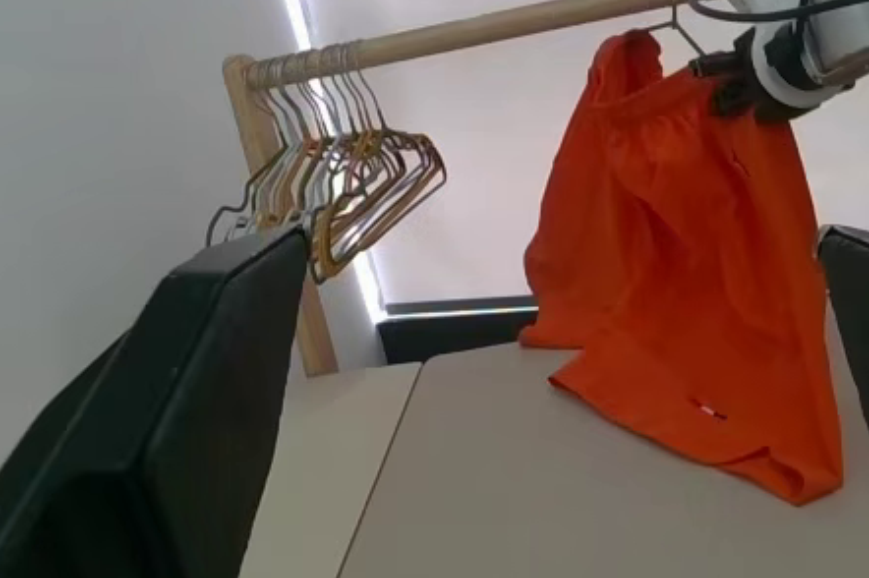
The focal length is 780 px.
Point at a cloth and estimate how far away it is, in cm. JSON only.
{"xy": [673, 268], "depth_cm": 67.0}
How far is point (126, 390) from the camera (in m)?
0.066
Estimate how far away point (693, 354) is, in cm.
61.4
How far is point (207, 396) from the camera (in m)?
0.070
